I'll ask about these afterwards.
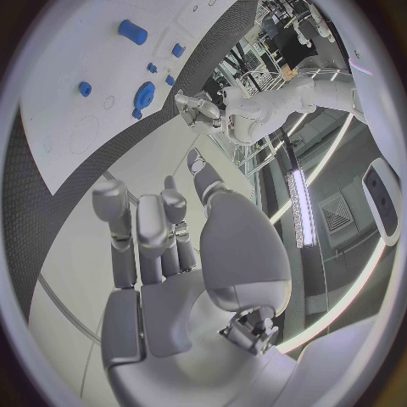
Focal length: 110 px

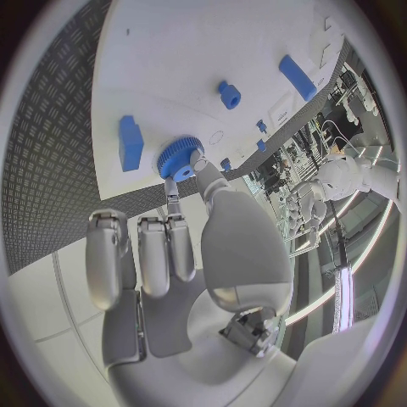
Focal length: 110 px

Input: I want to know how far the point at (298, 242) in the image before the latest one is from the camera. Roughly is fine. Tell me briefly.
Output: About 46 centimetres from the camera.
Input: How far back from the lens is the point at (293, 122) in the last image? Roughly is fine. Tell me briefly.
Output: 29 centimetres from the camera.
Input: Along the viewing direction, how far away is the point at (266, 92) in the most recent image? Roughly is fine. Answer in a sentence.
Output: It's roughly 11 centimetres from the lens.
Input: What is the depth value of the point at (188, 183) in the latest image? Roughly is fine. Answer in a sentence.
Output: It's 27 centimetres away.
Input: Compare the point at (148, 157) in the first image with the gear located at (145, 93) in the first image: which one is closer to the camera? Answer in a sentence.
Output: It looks like the gear located at (145, 93) in the first image is nearer.
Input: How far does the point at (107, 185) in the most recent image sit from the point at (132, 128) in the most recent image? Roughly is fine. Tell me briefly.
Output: Just about 8 centimetres.
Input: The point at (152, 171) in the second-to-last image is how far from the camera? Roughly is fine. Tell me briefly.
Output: Roughly 122 centimetres.
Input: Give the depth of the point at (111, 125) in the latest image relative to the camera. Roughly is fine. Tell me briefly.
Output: Roughly 6 centimetres from the viewpoint.
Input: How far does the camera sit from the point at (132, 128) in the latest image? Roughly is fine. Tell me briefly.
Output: Somewhere near 6 centimetres.
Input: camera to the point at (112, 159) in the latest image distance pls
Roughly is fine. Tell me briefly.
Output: Approximately 8 centimetres.
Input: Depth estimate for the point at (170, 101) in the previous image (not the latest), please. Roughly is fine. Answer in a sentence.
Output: I'd say 40 centimetres.
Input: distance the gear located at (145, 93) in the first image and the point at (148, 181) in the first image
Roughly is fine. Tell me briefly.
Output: Best guess: 109 centimetres.
